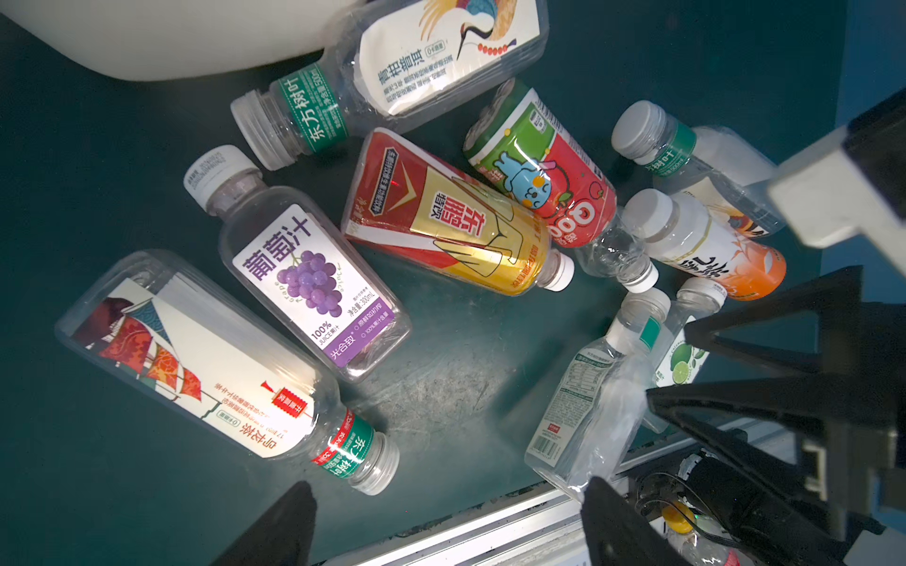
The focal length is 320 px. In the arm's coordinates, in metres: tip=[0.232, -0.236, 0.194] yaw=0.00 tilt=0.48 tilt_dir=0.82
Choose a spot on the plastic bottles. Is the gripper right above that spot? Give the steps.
Plastic bottles: at (442, 220)
Spot straight below the gripper: (382, 350)
Gap right in the image ≈ 0.038 m
Gap up in the image ≈ 0.083 m
Image right, in the arm's axes = (cos(yaw), sin(yaw)) = (cos(0.00), sin(0.00)) = (1.000, 0.000)
Image up, in the arm's axes = (-sin(yaw), cos(yaw)) = (0.000, 1.000)
Move = gap right × image right + gap up × image up = 0.038 × (1.000, 0.000) + 0.083 × (0.000, 1.000) = (0.038, 0.083) m
New position = tip + move = (0.232, -0.236) + (0.038, 0.083) = (0.270, -0.153) m
Length of the move = √(0.038² + 0.083²) = 0.091 m
Lined up (within 0.02 m)? 0.091 ≥ 0.02, so no
